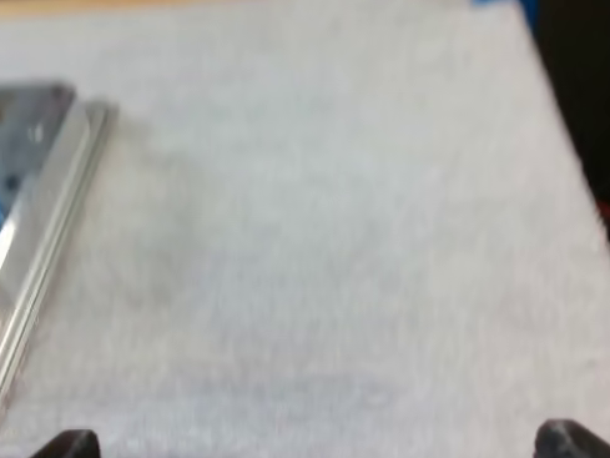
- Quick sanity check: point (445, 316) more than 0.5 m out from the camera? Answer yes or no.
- no
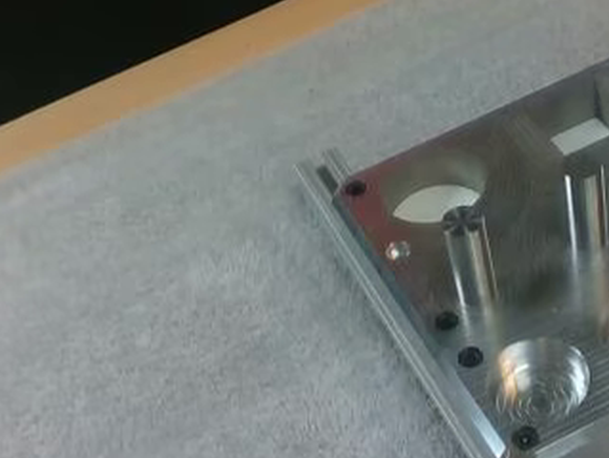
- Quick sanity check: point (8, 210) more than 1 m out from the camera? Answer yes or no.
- no
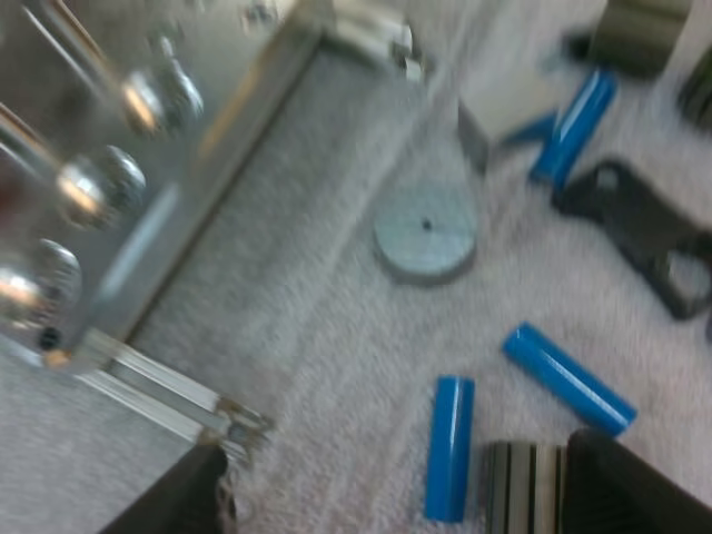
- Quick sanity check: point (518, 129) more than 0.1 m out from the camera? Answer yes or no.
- yes
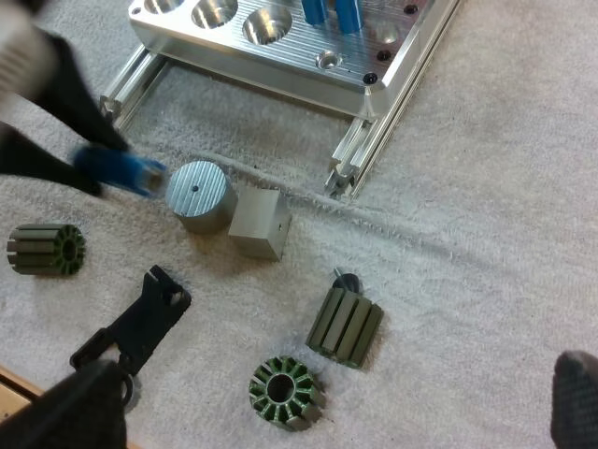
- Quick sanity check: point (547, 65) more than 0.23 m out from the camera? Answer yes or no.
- yes
